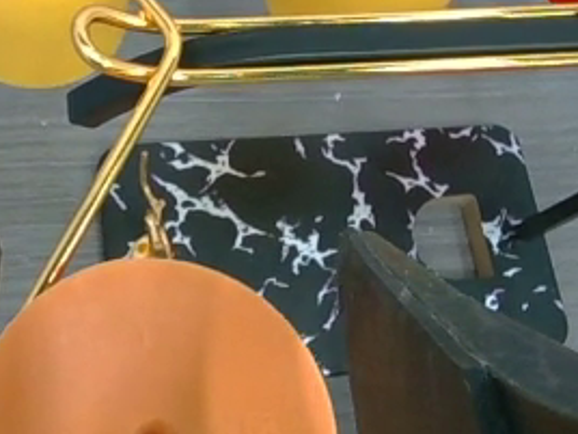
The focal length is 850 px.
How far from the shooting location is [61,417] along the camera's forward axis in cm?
16.6

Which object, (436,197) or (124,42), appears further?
(436,197)

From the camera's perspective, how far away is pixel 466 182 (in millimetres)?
523

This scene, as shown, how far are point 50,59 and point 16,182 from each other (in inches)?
5.83

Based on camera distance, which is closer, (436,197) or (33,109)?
(33,109)

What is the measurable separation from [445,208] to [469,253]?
0.096 feet

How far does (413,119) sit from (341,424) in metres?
0.194

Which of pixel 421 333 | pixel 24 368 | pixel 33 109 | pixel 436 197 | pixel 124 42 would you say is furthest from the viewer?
pixel 436 197

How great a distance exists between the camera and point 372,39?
0.225m

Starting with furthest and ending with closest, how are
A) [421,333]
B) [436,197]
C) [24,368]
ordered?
[436,197] → [24,368] → [421,333]

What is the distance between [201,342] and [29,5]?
18.5 centimetres

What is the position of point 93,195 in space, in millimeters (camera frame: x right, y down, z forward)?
(-44, -5, 187)

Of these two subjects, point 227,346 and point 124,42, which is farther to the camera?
point 124,42

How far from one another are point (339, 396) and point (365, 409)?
35.8 centimetres

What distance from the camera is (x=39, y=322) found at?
0.171 m

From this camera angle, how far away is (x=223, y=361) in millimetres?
176

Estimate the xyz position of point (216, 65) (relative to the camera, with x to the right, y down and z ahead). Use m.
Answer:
(-0.018, -0.038, 0.212)

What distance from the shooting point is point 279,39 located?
217 millimetres

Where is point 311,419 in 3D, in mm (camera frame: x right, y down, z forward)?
(4, 41, 176)

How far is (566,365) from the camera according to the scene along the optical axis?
0.299ft

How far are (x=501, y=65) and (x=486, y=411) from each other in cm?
16.6

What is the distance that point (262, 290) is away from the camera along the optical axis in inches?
18.45

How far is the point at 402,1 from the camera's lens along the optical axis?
1.163 ft
